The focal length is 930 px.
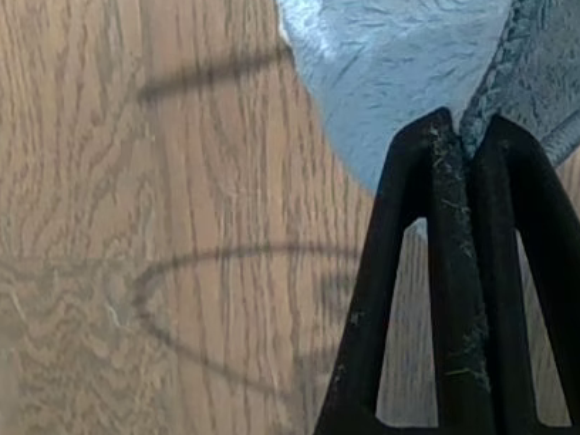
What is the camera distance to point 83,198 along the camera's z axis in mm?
525

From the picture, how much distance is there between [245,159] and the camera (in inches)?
19.88

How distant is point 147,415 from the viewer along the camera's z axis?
58.5 centimetres

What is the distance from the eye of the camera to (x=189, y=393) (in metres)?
0.574

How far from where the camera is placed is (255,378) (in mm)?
565

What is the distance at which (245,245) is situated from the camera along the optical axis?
527 mm

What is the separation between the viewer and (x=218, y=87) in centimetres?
48.9

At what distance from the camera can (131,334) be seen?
56.2cm

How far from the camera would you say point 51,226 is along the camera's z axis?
0.536 metres
